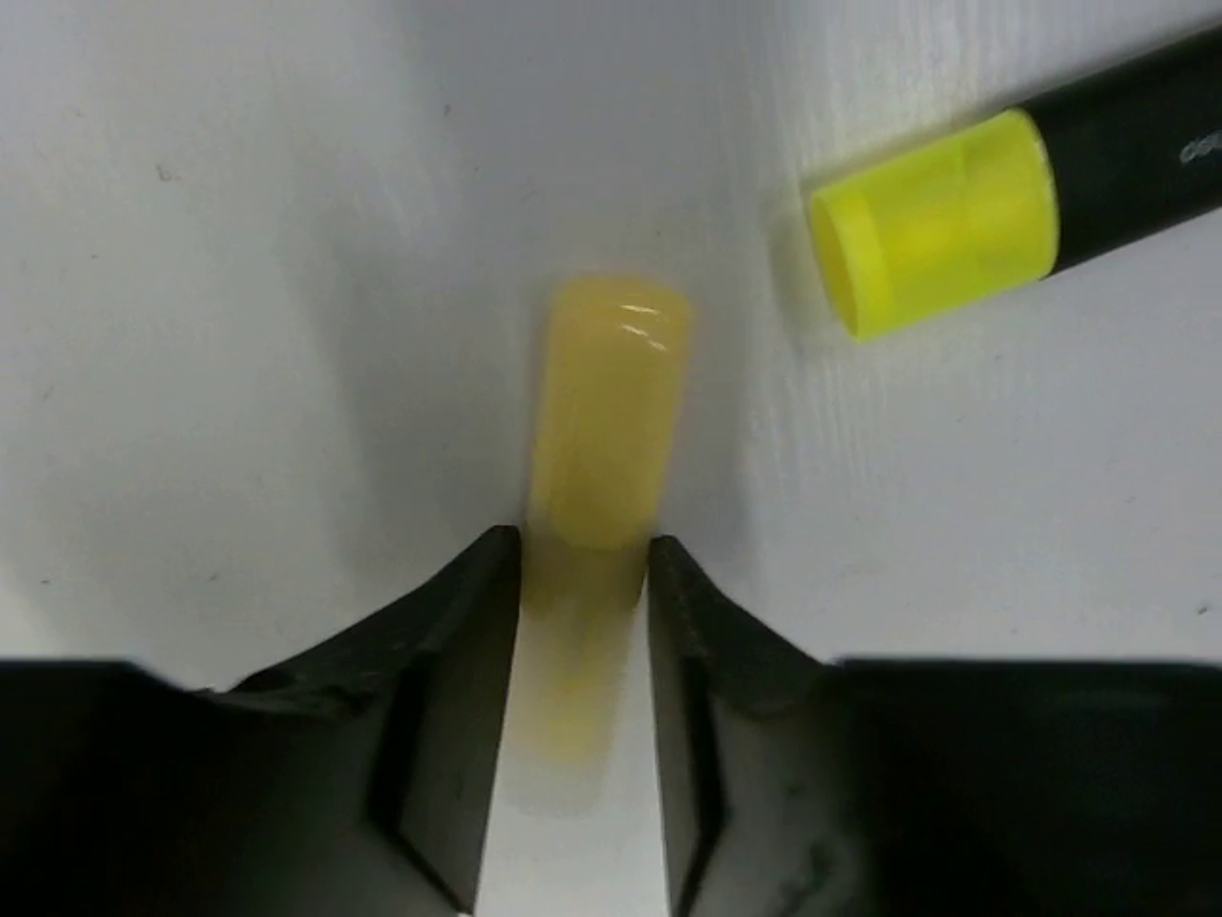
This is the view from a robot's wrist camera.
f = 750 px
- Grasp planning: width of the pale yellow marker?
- Around 23 millimeters
